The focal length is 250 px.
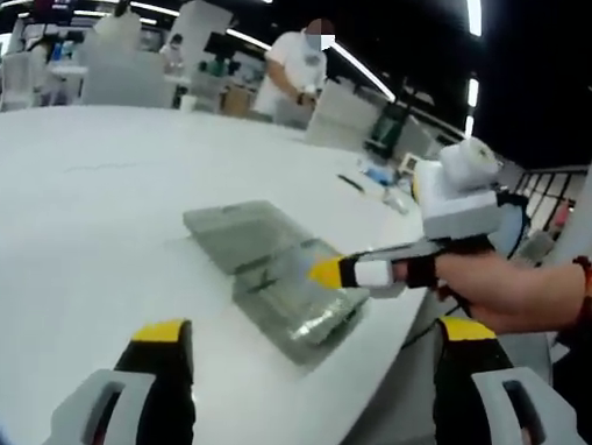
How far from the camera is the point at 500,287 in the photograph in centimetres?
13.1

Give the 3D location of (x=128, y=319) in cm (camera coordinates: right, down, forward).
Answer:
(-16.6, 9.6, 18.9)

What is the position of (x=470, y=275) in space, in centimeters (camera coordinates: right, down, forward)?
(12.6, 4.0, 14.5)

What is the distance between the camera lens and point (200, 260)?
1.001 feet

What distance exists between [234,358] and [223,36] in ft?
13.821

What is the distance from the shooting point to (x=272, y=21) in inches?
154.13

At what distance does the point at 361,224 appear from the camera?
607mm

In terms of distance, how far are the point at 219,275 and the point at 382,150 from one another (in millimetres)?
1982

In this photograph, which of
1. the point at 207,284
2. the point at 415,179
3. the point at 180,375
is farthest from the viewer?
the point at 207,284

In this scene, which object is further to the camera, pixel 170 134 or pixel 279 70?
pixel 279 70

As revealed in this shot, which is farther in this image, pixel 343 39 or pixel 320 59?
pixel 343 39

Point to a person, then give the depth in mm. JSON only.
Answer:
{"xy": [297, 66], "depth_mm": 1457}

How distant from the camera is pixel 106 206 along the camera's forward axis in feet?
0.987

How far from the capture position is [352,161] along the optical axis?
1340mm

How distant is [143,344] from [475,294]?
8.14 inches

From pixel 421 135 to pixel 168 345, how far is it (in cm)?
584.0

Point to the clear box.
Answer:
(282,276)

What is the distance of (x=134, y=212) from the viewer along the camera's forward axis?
0.321m

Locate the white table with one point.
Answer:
(66, 224)

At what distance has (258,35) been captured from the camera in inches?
160.69
